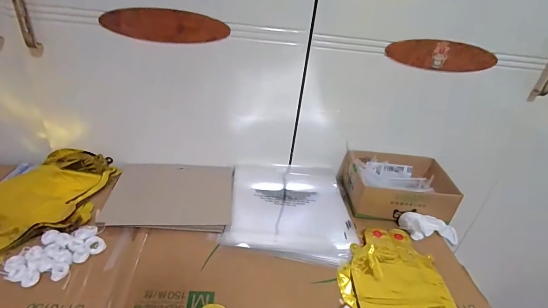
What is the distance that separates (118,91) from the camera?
25.16 inches

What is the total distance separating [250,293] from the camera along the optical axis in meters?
0.441

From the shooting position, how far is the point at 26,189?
0.548 metres

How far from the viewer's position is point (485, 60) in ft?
1.841

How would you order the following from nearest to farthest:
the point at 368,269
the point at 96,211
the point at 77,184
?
the point at 368,269
the point at 96,211
the point at 77,184

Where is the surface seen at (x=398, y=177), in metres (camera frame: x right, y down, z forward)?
(0.254, 0.049, 0.668)

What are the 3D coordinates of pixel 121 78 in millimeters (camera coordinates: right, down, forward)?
(-295, -145, 632)

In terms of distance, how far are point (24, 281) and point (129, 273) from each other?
0.402ft

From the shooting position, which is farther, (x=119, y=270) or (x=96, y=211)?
(x=96, y=211)

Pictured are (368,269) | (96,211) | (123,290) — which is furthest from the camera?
(96,211)

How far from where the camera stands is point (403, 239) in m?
0.550

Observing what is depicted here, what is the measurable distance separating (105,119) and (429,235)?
63.8cm

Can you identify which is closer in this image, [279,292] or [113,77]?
[279,292]

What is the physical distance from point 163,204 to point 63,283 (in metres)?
0.204

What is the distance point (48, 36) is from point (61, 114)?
0.139 metres

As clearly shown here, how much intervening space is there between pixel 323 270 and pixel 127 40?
1.742ft

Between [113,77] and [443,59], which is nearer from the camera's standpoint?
[443,59]

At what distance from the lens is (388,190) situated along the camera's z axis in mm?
560

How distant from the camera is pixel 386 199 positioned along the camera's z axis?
22.39 inches

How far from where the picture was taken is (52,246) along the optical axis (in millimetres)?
458

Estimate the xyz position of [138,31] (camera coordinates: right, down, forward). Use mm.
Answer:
(-214, -193, 517)

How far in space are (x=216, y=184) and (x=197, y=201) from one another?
0.164 feet

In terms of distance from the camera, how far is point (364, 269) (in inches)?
19.08
